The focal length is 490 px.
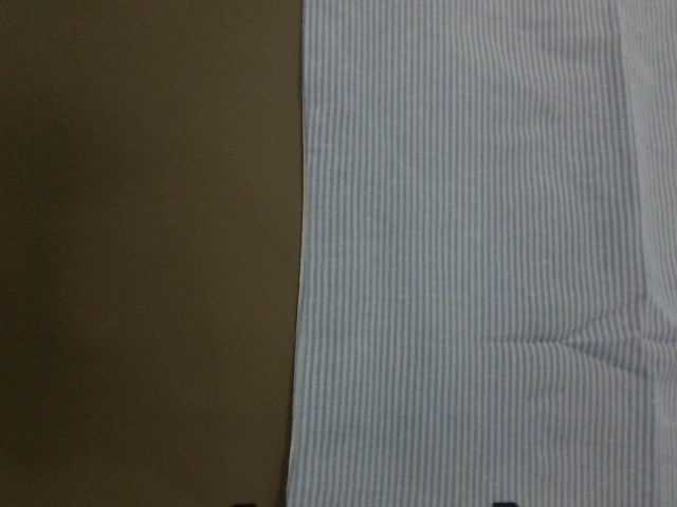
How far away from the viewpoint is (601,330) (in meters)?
0.186

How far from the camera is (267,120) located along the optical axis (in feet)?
0.605

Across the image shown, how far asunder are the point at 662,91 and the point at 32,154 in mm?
250

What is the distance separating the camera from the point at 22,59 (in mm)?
176

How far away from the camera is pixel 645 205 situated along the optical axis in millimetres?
197

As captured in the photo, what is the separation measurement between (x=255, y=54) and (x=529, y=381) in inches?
6.30

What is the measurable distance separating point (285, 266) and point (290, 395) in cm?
4.5

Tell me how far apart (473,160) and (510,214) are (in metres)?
0.026

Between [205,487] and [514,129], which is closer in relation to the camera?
[205,487]

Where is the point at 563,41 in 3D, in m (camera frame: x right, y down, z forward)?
(0.094, -0.090, 0.205)

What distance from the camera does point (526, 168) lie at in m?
0.195

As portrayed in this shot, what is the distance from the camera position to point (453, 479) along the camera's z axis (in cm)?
17.1

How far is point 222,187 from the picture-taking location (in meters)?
0.178

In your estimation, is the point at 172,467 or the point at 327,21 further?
the point at 327,21

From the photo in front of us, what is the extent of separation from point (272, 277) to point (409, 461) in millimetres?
80

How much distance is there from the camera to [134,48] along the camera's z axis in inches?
7.16

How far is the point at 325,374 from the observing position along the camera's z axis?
17.2cm

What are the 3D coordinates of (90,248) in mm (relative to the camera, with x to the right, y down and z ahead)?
(-85, -3, 169)

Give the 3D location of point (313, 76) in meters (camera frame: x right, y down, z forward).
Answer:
(-0.010, -0.069, 0.189)

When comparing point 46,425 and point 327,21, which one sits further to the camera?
point 327,21

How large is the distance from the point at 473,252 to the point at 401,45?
0.087m
